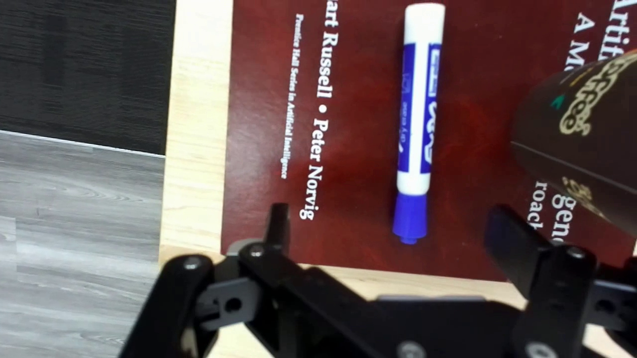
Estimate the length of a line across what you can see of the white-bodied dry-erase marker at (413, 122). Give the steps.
Real size ≈ 1.7 cm
Endpoints: (400, 122), (434, 124)
Size in the image = sqrt((434 - 400)^2 + (124 - 122)^2) = 34 px
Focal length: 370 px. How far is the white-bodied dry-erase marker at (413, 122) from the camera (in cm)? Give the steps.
Depth = focal length * real size / size in the image = 370 * 1.7 / 34 = 18.5 cm
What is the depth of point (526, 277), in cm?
13.0
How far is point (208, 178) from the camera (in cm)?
24.6
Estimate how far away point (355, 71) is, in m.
0.20
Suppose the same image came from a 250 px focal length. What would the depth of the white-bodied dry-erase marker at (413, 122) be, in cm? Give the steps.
Depth = focal length * real size / size in the image = 250 * 1.7 / 34 = 12.5 cm
